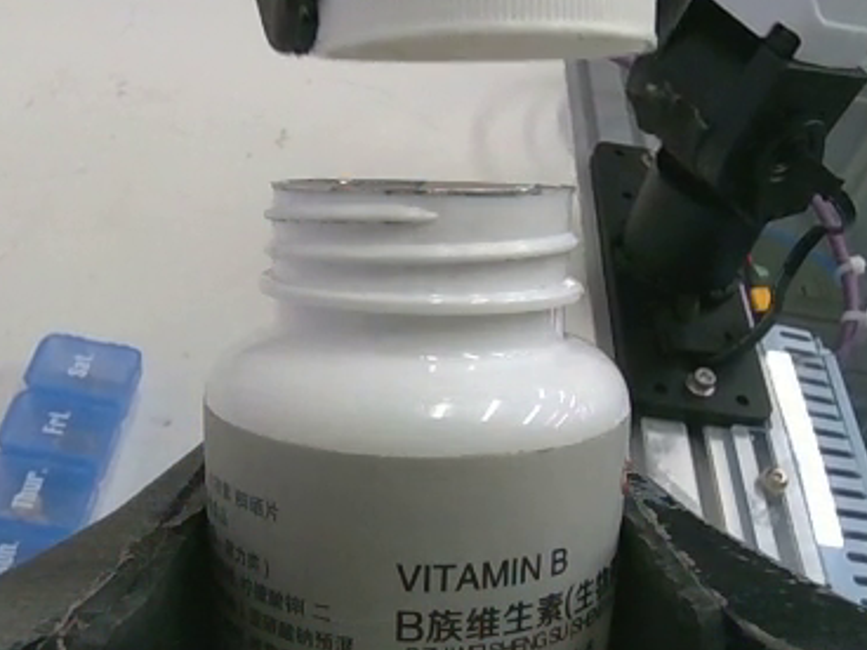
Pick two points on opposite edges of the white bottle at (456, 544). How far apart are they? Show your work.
Actual size ≈ 4.4 cm
Edge pixels: (215, 544), (616, 544)
Size in pixels = 616 − 215 = 401 px
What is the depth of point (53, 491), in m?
0.32
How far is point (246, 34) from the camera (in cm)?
56.9
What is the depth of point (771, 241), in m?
0.50
